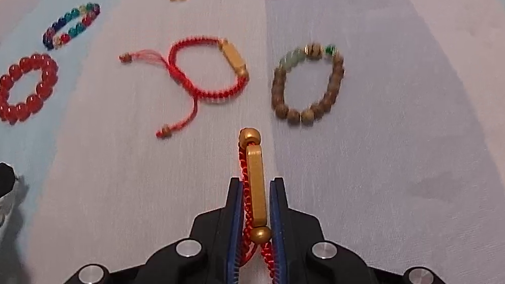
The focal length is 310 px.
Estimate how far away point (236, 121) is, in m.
0.188
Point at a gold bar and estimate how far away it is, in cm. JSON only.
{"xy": [252, 153], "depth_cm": 10.8}
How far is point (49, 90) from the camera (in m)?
0.212
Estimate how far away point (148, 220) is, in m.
0.150
